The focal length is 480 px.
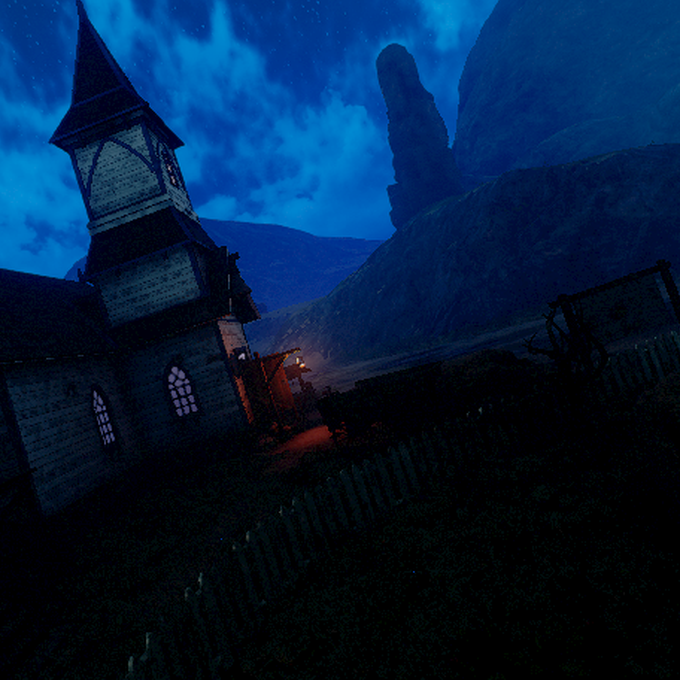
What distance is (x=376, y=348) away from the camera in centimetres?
5059

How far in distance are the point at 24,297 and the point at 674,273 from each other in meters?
34.8

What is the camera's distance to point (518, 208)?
145ft

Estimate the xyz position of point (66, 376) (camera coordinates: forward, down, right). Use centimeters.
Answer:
(1364, 111, -824)

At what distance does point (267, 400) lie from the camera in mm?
18081

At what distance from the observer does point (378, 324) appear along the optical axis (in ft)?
178

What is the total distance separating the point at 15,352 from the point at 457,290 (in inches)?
1485

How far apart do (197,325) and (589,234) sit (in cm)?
3151

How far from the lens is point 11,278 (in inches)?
727

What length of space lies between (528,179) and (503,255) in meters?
9.49

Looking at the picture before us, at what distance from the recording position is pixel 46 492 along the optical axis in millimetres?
11521

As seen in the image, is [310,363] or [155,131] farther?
[310,363]

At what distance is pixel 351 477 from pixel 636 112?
8623cm

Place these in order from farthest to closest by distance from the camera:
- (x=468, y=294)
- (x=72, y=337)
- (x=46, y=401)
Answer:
1. (x=468, y=294)
2. (x=72, y=337)
3. (x=46, y=401)

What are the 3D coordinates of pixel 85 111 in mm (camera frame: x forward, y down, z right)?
(17337, -8949, -9923)

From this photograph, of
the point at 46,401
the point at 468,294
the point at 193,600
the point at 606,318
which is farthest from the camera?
the point at 468,294

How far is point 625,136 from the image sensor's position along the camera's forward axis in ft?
237

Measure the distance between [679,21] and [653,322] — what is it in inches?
3878

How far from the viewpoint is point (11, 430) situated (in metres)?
11.0

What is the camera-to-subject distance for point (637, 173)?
1436 inches

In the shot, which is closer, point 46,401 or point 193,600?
point 193,600

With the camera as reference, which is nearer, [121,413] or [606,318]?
[606,318]

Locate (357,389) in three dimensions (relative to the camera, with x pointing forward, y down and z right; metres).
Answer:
(12.03, 1.23, 0.39)
